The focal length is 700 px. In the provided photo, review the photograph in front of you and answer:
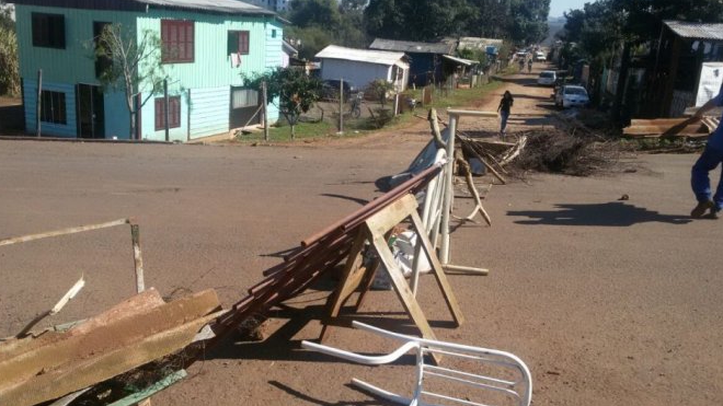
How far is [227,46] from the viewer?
2744 centimetres

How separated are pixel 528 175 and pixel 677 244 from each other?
13.2ft

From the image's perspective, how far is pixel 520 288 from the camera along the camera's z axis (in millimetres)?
6433

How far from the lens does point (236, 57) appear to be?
2799cm

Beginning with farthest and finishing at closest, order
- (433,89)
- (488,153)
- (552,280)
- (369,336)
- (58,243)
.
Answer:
1. (433,89)
2. (488,153)
3. (58,243)
4. (552,280)
5. (369,336)

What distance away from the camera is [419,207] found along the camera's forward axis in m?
6.43

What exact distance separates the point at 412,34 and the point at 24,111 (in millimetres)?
45746

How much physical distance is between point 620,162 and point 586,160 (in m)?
0.99

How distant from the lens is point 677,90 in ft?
67.7

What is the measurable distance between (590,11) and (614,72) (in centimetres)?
4185

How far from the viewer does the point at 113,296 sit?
20.5 feet

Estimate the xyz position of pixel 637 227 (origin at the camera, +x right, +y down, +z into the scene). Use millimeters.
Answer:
(3376, 295, 8539)

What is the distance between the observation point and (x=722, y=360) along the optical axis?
16.5 ft

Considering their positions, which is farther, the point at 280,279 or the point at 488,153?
the point at 488,153

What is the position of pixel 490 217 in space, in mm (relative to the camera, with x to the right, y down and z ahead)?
(1664, 184, 9020)

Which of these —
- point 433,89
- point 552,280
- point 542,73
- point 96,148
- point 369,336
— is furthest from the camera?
point 542,73

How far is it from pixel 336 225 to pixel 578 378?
77.4 inches

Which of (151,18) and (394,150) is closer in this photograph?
(394,150)

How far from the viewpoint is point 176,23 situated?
2427cm

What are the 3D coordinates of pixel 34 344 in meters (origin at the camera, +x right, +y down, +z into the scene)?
(-1.82, 0.79, 3.90)

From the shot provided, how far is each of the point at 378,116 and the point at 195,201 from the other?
1825 cm

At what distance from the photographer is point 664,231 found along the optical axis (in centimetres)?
831

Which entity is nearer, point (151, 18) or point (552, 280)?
point (552, 280)
